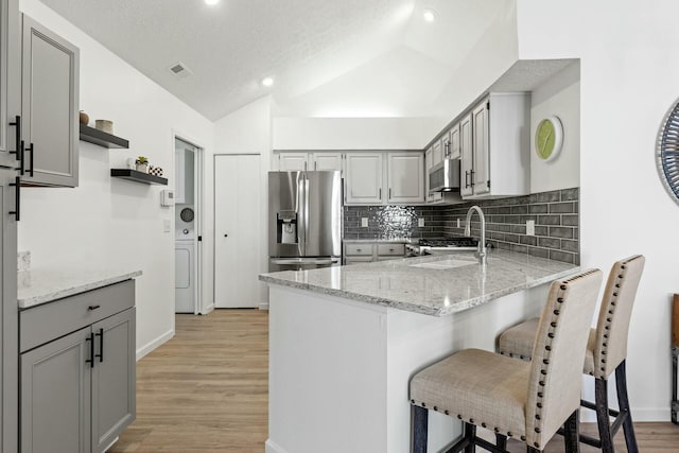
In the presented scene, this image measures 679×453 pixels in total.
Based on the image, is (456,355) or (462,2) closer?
(456,355)

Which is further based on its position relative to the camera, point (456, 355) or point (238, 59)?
point (238, 59)

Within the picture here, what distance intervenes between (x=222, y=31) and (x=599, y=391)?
3490 mm

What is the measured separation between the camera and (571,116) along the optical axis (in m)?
2.40

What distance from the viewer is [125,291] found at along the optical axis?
2021 millimetres

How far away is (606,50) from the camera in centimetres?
226

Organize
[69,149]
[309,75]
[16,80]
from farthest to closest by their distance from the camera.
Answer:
[309,75]
[69,149]
[16,80]

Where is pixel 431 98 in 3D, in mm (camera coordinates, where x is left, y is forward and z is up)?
(-1262, 5602, 1765)

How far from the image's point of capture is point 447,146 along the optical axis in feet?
13.7

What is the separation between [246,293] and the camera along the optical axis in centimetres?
524

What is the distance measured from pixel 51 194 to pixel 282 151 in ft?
10.4

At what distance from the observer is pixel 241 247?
5.23 meters

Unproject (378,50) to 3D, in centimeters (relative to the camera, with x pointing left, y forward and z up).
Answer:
(-51, 534, 231)

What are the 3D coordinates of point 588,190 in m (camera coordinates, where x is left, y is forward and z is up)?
(-1.40, 2.29, 0.20)

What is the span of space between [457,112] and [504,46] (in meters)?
1.17

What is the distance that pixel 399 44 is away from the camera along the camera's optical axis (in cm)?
544

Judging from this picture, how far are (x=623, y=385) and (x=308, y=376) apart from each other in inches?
56.9

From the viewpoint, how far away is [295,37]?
13.1 ft

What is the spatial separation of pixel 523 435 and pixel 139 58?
352cm

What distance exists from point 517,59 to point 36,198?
2.80 m

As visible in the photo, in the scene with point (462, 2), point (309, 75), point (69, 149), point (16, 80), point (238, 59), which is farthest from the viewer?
point (309, 75)

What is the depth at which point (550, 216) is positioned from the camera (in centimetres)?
264

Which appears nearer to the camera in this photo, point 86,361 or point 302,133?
point 86,361
